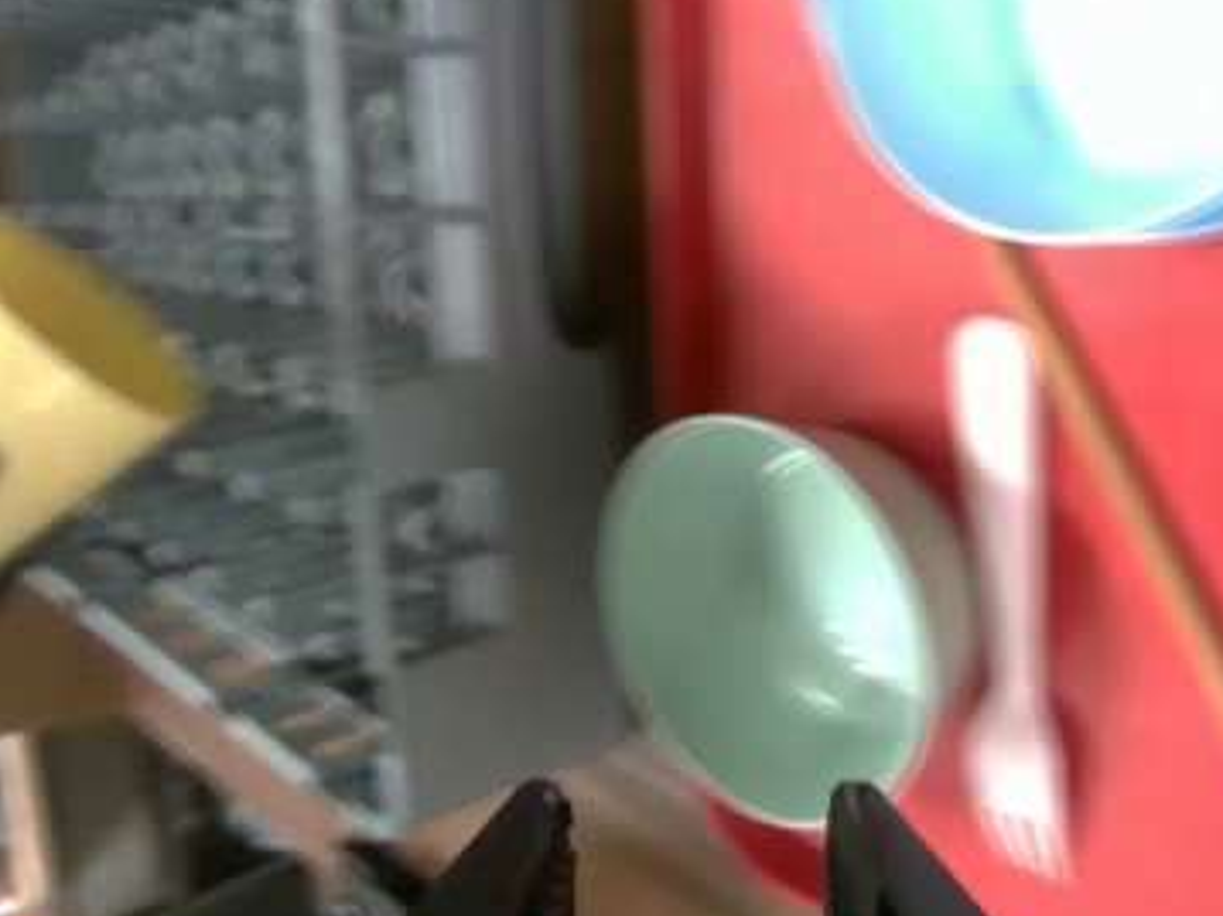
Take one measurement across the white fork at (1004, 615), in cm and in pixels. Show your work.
Actual span ≈ 15.7 cm
Edges: (983, 318), (1022, 867)
Span in pixels = sqrt((1022 - 983)^2 + (867 - 318)^2) = 550 px
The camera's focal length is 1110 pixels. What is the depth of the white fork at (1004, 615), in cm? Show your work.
Depth = focal length * actual span / span in pixels = 1110 * 15.7 / 550 = 31.7 cm
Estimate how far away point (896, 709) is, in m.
0.335
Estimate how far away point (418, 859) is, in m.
0.601
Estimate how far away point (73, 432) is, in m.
0.287
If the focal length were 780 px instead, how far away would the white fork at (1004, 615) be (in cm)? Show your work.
Depth = focal length * actual span / span in pixels = 780 * 15.7 / 550 = 22.3 cm
